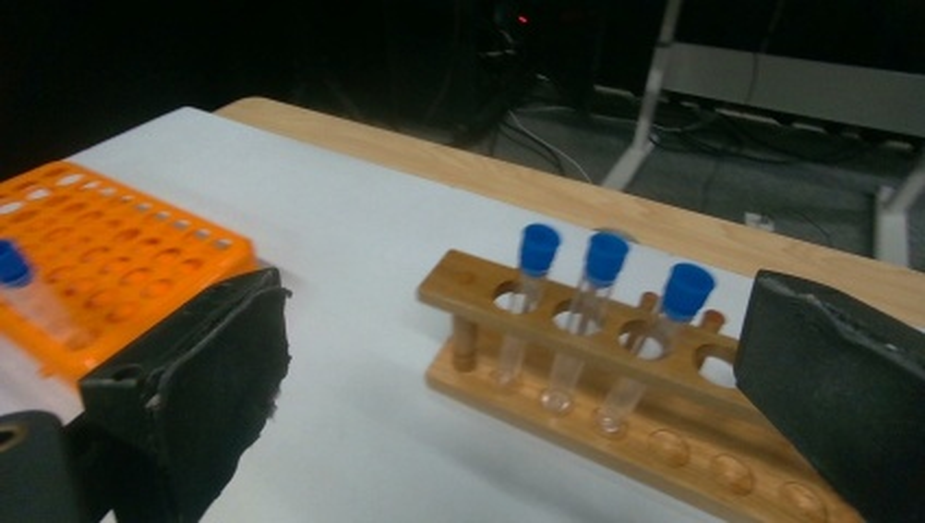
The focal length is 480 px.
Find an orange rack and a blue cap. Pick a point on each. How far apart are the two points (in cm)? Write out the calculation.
Orange rack: at (127, 256), depth ≈ 30.9 cm
Blue cap: at (688, 288), depth ≈ 17.1 cm
Gap across the image ≈ 30.2 cm
Depth gap = 30.9 - 17.1 = 13.8 cm
Total distance = sqrt(gap across the image^2 + depth gap^2) = sqrt(30.2^2 + 13.8^2) = 33.2 cm
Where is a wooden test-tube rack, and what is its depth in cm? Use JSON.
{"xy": [699, 445], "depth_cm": 24.0}
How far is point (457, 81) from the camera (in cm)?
157.9
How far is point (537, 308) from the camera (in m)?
0.218
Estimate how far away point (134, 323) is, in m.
0.265
